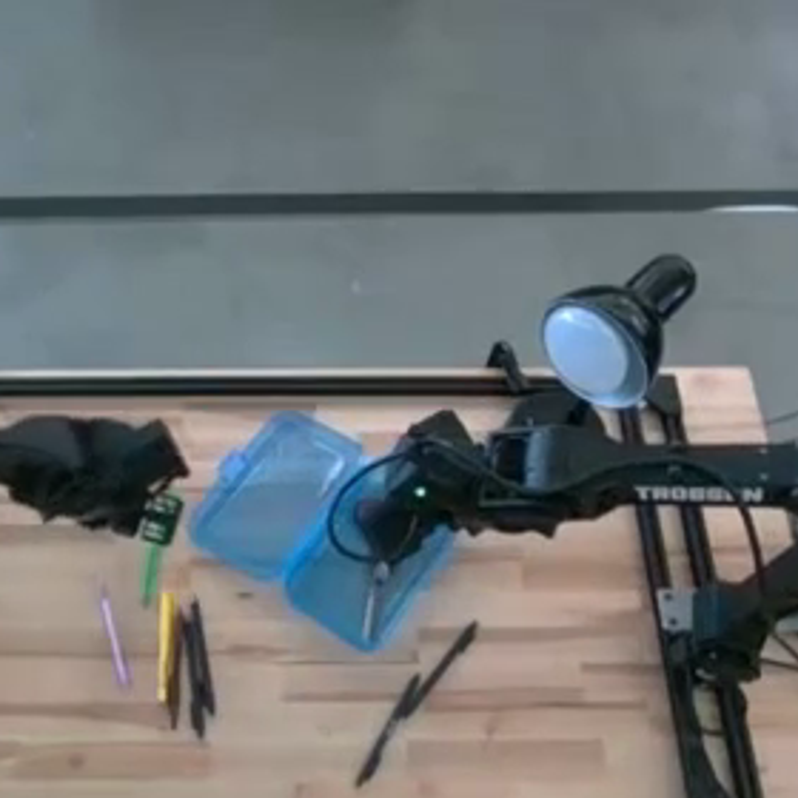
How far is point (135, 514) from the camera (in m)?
1.00
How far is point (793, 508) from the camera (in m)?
0.67
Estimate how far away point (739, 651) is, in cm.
90.2
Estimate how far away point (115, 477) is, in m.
0.87
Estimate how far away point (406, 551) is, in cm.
88.5
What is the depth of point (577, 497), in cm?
71.8
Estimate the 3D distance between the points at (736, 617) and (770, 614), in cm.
3.3
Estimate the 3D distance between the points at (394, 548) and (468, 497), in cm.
12.6
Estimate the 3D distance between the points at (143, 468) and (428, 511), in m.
0.28
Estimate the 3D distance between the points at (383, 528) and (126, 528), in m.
0.31
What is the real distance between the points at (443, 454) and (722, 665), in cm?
40.5
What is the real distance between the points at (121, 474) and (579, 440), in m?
0.42
